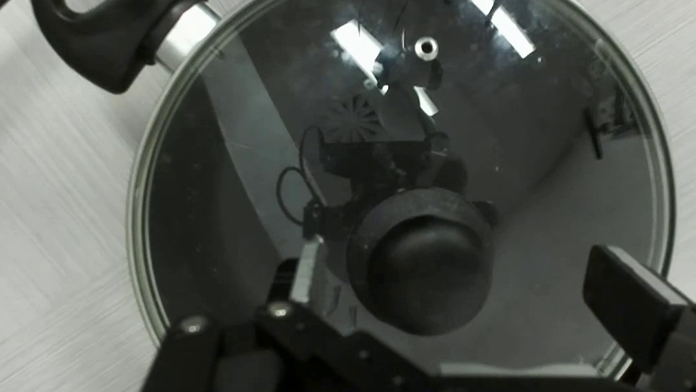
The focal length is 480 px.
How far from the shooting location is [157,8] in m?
0.20

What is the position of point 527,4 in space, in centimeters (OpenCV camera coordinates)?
(7.3, -7.7, 19.3)

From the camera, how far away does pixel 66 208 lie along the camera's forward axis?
0.32m

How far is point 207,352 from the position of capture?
10.0cm

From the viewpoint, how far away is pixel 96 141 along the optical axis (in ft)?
1.02

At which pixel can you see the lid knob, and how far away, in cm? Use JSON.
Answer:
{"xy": [430, 275], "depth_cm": 16.6}

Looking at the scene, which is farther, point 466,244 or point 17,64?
point 17,64

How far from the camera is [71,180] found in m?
0.32

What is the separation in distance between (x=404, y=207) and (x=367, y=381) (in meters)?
0.10

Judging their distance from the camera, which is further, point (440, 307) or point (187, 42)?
point (187, 42)

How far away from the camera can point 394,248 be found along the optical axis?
0.551 ft

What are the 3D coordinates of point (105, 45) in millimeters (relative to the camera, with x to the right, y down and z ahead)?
(-100, -62, 202)

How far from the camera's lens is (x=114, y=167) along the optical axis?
0.32 m

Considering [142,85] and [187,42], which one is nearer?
[187,42]

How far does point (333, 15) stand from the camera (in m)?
0.20

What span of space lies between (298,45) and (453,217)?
9.6 centimetres

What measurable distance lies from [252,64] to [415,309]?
121 mm

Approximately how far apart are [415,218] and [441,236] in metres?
0.01

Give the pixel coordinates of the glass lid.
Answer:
[402,167]
